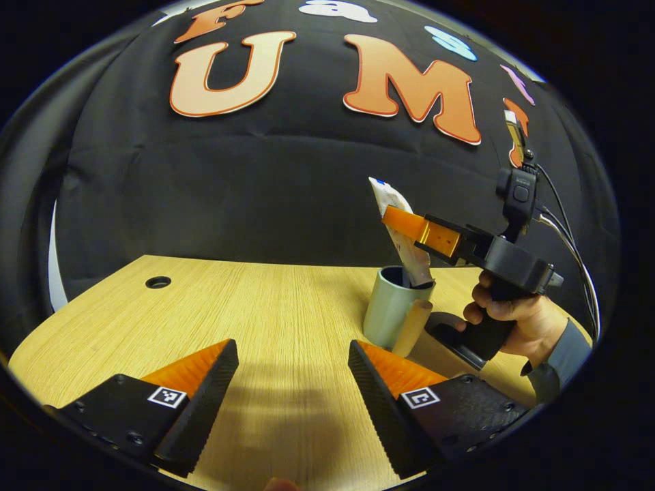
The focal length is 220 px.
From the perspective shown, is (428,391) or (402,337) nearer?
(428,391)

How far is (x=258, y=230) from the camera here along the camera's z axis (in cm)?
48.4

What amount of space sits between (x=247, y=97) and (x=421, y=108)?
15.62 inches

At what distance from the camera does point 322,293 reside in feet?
1.383

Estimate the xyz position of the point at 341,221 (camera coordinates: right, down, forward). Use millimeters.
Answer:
(33, -61, 497)

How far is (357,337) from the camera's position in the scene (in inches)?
11.89

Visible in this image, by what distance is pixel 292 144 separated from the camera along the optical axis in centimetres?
40.7

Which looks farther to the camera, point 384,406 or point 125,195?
point 125,195

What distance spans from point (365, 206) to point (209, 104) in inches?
17.55

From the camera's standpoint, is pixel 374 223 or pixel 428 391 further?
pixel 374 223

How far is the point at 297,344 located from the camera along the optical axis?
0.270m

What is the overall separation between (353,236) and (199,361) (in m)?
0.457

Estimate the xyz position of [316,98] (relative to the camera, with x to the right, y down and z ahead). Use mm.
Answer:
(-6, -352, 363)

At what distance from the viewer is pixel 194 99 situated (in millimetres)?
316

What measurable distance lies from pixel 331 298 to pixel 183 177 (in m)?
0.448

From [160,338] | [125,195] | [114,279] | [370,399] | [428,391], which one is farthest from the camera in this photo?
[125,195]

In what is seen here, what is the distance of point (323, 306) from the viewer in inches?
14.84

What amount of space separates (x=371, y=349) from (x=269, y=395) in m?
0.146

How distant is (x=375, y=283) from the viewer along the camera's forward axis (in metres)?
0.294

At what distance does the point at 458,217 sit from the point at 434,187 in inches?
5.04

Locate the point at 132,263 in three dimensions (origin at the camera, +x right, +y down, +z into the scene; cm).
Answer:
(-51.1, 5.1, 40.6)

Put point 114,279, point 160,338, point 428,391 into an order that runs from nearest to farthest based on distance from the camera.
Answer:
point 428,391, point 160,338, point 114,279

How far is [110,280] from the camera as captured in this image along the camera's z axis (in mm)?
305
